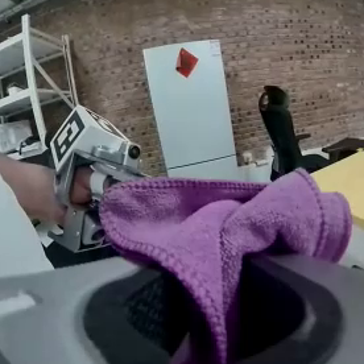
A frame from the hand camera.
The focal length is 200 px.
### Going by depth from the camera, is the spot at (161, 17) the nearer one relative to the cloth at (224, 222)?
No.

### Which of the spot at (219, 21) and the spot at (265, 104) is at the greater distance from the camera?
The spot at (219, 21).

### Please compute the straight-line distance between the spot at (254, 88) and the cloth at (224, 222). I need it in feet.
6.5 feet.

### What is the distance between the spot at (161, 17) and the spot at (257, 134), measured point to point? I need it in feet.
4.9 feet.

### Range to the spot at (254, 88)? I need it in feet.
5.7 feet.

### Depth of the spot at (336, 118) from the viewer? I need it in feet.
6.0 feet.

